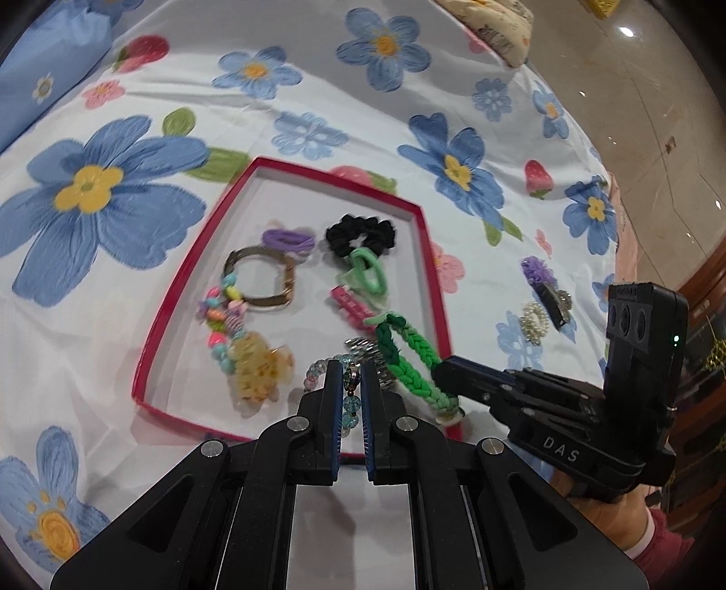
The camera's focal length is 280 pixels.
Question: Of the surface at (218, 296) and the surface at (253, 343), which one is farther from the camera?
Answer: surface at (218, 296)

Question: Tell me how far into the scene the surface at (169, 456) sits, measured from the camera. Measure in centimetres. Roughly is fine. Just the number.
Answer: 11

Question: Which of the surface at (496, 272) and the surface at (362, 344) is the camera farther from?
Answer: surface at (496, 272)

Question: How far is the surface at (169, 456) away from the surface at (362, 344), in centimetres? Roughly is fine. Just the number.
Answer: 15

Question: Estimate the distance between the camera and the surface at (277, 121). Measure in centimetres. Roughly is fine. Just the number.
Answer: 33

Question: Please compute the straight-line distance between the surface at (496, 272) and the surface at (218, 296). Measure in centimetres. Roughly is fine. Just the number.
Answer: 35

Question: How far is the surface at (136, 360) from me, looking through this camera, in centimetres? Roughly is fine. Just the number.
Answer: 13

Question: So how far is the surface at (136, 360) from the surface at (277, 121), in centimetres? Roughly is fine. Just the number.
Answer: 35

